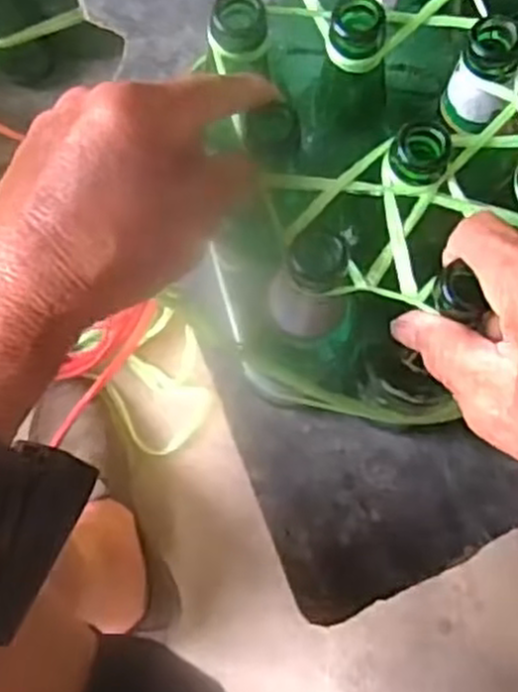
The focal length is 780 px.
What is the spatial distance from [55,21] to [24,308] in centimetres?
62.7

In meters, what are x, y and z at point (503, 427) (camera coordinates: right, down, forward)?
(0.093, 0.031, 0.299)

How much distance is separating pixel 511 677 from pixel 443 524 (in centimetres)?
28.5

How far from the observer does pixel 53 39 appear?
84.9cm

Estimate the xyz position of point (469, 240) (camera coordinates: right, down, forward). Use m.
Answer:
(0.086, -0.043, 0.311)

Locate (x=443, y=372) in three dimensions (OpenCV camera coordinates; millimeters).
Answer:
(76, 10, 323)

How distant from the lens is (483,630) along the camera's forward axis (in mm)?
759

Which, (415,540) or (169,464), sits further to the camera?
(169,464)

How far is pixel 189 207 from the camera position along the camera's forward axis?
312mm

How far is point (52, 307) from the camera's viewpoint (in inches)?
10.82

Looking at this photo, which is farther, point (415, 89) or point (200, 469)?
point (200, 469)

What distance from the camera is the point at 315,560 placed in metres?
0.568

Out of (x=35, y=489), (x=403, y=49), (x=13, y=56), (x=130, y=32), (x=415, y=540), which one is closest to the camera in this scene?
(x=35, y=489)

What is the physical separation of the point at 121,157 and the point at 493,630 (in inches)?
25.41

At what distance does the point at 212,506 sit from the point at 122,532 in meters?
0.127

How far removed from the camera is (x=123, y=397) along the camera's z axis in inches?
32.00

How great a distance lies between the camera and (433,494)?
569 millimetres

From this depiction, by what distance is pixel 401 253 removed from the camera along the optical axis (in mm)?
345

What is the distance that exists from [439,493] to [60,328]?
0.368 metres

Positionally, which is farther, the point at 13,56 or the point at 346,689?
the point at 13,56

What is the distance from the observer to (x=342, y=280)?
0.342m

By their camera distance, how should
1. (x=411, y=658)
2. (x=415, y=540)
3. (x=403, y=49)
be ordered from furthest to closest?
(x=411, y=658), (x=415, y=540), (x=403, y=49)

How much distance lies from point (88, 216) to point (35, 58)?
2.187 feet
